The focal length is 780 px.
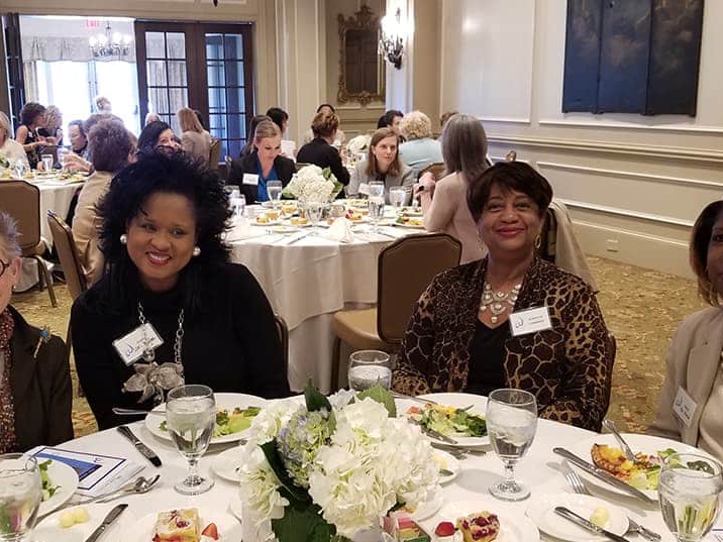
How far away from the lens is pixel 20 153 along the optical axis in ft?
26.7

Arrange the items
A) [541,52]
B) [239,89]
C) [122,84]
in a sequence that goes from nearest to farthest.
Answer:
[541,52], [239,89], [122,84]

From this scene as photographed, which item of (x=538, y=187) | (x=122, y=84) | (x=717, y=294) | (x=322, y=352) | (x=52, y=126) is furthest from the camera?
(x=122, y=84)

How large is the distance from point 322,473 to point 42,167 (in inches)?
296

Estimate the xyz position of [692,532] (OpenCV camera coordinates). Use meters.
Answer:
(0.48, 0.38, 1.13)

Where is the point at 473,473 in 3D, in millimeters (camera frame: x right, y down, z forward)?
(217, 395, 1520)

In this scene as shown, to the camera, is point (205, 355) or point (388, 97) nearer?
point (205, 355)

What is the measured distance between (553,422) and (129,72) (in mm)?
14536

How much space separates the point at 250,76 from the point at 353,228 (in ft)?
26.5

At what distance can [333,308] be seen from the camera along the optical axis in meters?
3.99

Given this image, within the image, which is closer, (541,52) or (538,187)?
(538,187)

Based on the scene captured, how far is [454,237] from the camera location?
3878 millimetres

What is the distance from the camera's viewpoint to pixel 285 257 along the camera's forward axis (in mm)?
3921

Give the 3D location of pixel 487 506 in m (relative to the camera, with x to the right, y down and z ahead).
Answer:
(0.22, 0.41, 1.37)

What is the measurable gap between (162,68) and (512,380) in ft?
34.3

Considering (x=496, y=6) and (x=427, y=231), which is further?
(x=496, y=6)

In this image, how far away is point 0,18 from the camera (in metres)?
10.3

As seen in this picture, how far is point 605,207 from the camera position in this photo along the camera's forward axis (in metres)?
7.48

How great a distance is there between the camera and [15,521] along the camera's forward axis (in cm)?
114

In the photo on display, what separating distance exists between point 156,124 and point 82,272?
2344mm

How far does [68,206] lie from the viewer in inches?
262

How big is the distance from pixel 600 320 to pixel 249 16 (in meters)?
10.5

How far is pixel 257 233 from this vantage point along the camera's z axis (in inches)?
166
